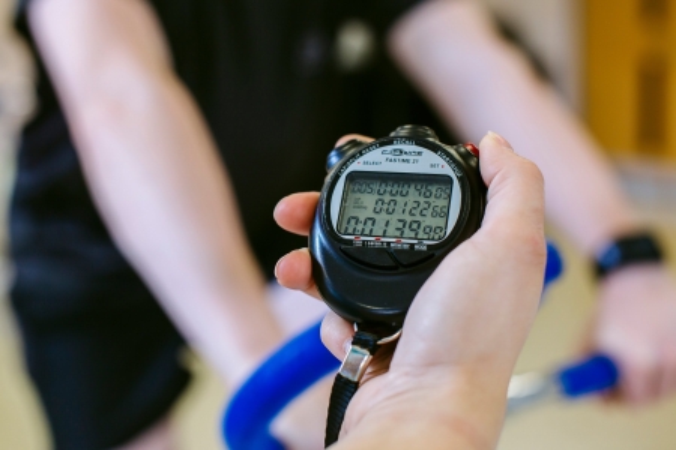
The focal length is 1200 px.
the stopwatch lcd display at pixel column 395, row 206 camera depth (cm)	48
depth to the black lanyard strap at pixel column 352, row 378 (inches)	18
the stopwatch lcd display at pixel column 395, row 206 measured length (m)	0.04
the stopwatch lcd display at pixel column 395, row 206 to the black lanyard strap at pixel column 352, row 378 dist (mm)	76
